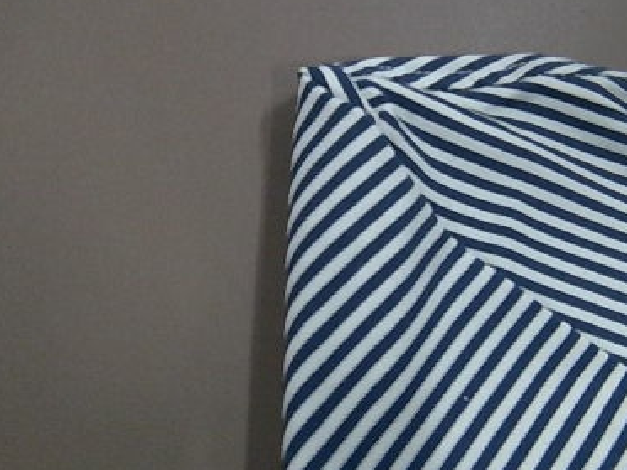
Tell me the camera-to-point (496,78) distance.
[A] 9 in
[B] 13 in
A
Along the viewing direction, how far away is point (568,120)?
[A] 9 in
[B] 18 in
A
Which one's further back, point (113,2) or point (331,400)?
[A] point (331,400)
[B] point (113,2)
B
